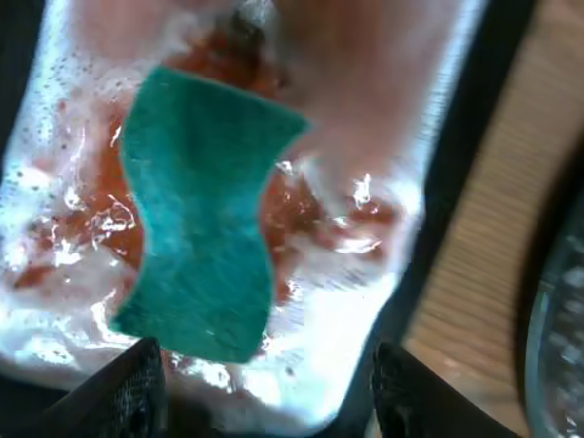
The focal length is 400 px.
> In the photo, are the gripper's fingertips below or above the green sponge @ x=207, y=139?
below
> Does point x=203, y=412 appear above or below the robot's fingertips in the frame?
below
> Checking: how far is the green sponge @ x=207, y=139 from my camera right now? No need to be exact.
152 mm
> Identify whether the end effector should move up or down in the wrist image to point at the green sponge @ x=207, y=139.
up
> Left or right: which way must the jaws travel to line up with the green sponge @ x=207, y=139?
left
